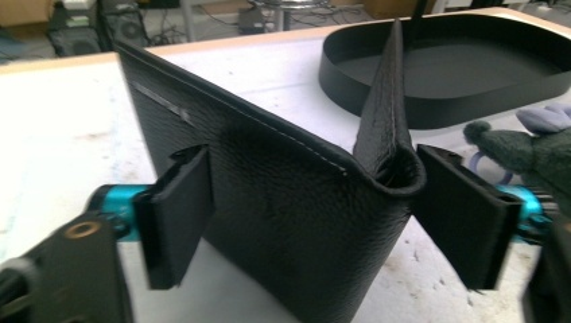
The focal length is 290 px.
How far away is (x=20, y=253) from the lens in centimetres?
15.0

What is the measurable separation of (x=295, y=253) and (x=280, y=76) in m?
0.233

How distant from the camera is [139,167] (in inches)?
7.81

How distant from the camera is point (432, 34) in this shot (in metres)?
0.373

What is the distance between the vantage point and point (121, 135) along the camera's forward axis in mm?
222

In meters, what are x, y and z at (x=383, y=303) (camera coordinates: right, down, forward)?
(0.047, 0.069, 0.140)

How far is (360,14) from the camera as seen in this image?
246.6cm

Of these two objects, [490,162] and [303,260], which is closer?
[303,260]

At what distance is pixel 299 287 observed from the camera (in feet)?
0.403

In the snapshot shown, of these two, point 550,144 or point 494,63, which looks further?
point 494,63

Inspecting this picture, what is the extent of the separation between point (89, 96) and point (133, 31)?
4.394 ft

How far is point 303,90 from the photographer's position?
28.0 centimetres

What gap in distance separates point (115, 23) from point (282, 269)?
1588 mm

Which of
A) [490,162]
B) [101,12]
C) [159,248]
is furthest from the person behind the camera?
[101,12]

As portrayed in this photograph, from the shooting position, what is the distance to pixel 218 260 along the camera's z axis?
15.3 cm

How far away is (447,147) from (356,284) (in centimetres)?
17.3

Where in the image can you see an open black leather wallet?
(283,202)

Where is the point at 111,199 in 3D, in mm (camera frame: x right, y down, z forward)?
(-46, 10, 77)
